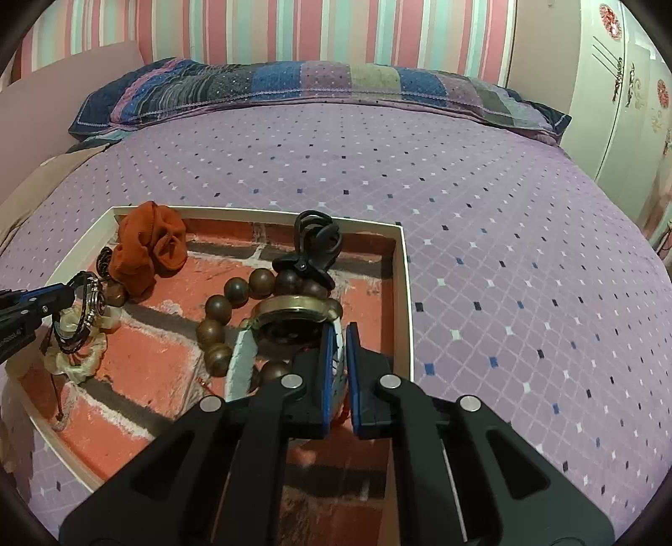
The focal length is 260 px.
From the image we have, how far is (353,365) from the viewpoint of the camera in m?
0.085

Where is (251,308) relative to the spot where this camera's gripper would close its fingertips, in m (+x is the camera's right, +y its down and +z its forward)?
(-0.062, -0.007, 0.050)

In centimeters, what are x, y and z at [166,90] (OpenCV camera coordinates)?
(-66.2, -69.3, 67.3)

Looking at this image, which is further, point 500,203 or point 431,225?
point 500,203

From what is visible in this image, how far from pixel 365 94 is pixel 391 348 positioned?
0.805 meters

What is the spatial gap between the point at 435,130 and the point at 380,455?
661 mm

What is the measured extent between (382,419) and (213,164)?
0.413 metres

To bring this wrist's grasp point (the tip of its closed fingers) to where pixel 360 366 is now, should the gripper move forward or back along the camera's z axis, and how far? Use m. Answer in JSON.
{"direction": "back", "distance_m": 0.046}

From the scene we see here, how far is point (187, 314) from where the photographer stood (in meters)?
0.172

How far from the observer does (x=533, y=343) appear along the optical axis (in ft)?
0.530

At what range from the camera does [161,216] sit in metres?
0.173

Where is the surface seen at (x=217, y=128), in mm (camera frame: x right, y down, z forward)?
(-294, -348, 536)

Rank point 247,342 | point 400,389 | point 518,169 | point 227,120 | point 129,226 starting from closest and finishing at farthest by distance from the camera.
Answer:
1. point 400,389
2. point 247,342
3. point 129,226
4. point 518,169
5. point 227,120

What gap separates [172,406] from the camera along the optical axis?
122 mm

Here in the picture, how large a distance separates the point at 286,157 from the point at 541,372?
0.404 metres

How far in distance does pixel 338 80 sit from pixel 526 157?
614mm

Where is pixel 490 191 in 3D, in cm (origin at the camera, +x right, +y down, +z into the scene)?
(23.7, -11.6, 33.2)

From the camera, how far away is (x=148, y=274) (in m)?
0.171

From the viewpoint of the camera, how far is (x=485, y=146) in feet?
1.664

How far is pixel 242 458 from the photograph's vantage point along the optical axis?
0.143 ft

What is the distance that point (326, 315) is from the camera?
0.385 feet

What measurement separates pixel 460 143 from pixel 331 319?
0.561 m

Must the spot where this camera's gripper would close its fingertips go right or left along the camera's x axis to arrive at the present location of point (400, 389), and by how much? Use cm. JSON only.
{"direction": "right", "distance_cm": 1.8}

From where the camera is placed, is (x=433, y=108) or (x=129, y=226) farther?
(x=433, y=108)

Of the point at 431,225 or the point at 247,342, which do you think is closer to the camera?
the point at 247,342

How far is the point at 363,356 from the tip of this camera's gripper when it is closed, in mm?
42

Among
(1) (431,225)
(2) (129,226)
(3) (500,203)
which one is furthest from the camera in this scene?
(3) (500,203)
